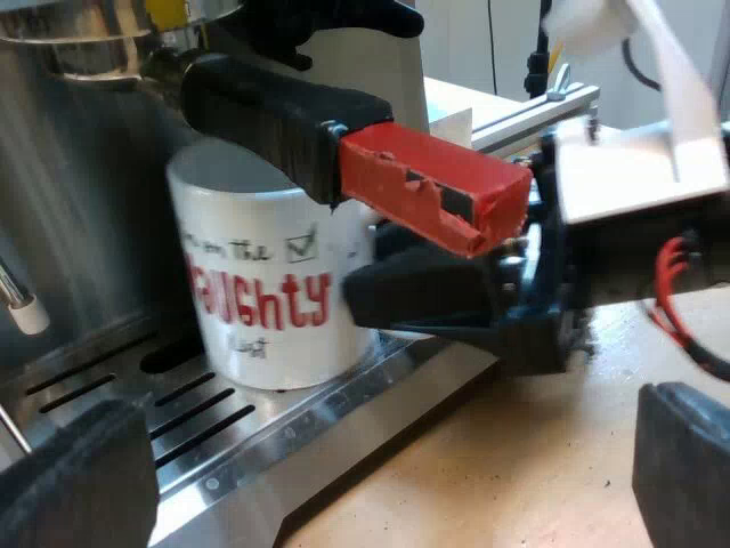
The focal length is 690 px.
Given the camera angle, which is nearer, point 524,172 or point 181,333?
point 524,172

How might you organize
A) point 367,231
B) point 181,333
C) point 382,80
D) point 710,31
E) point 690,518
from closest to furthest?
point 690,518 → point 367,231 → point 181,333 → point 382,80 → point 710,31

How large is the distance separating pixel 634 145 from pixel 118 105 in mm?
212

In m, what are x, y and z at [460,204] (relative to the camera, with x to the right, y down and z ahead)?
(0.019, -0.019, 0.150)

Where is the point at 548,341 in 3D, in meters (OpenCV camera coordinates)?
(0.050, 0.015, 0.199)

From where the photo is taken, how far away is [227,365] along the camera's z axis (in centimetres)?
30.6

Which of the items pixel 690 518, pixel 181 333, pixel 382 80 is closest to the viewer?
pixel 690 518

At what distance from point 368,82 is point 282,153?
0.726ft

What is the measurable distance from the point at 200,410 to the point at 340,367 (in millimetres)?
63

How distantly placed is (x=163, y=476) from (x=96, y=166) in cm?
13.9

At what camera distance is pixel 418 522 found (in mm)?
310

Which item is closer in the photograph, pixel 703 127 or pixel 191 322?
pixel 703 127

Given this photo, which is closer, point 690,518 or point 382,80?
point 690,518

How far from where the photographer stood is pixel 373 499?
1.055ft

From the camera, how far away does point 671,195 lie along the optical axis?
221 mm

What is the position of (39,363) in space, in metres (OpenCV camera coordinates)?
(-0.155, 0.034, 0.323)

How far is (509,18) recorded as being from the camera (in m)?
1.21

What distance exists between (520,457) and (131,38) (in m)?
0.25

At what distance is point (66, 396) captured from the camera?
308mm

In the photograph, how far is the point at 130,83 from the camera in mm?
241

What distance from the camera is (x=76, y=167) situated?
0.988 feet

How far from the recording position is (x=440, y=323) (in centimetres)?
25.7

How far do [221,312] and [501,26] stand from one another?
108.7 cm
